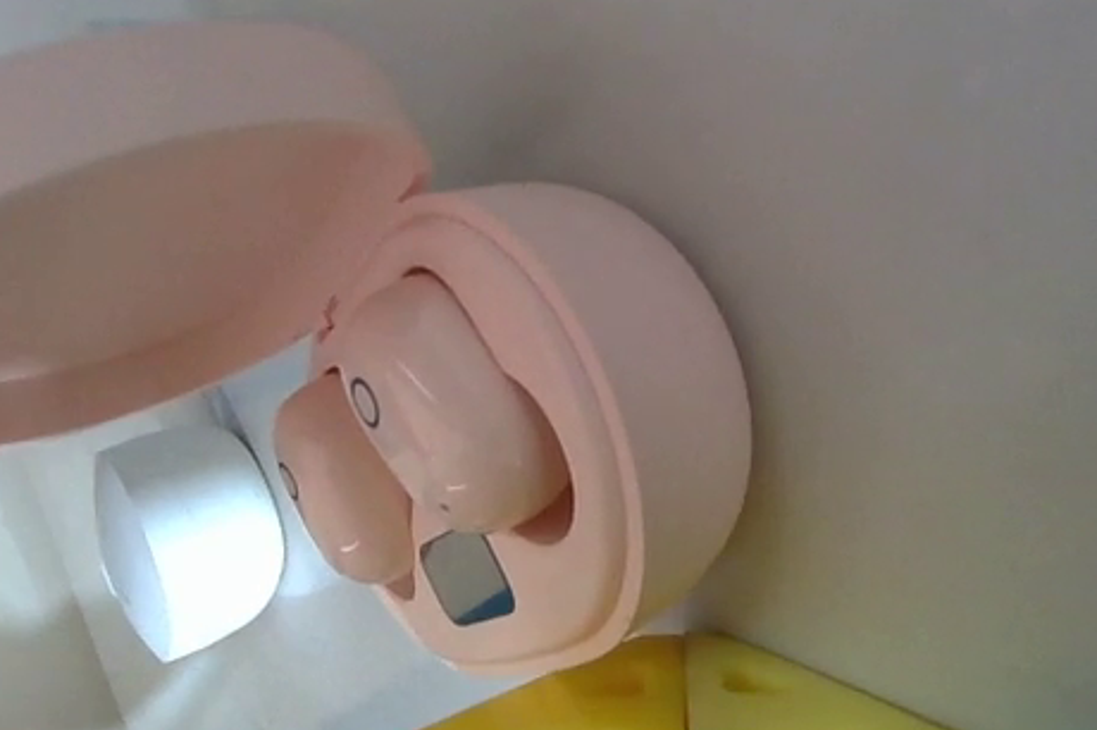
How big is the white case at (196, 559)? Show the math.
Physical size ≈ 4.3 cm
Endpoints: (155, 435), (222, 637)
Apparent size = √((222 − 155)² + (637 − 435)²) = 213 px
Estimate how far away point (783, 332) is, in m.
0.071
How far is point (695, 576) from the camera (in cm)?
7.3
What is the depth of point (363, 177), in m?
0.074
